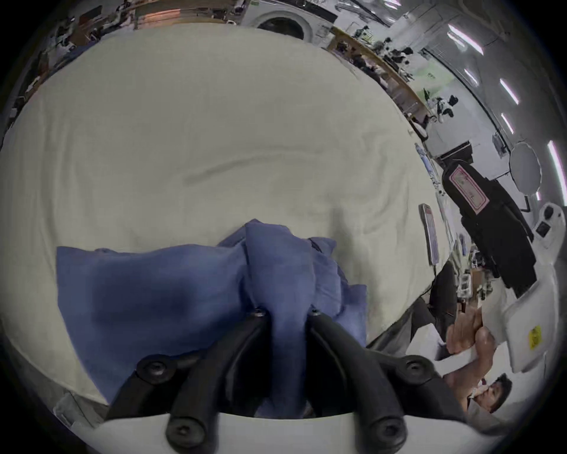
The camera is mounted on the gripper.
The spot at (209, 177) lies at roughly 0.142 meters from the camera.
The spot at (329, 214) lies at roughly 0.193 meters from the camera.
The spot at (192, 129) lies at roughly 0.144 meters from the camera.
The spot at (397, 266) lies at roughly 0.234 meters from the camera.
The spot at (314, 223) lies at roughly 0.179 meters from the camera.
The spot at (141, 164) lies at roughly 0.115 meters from the camera.
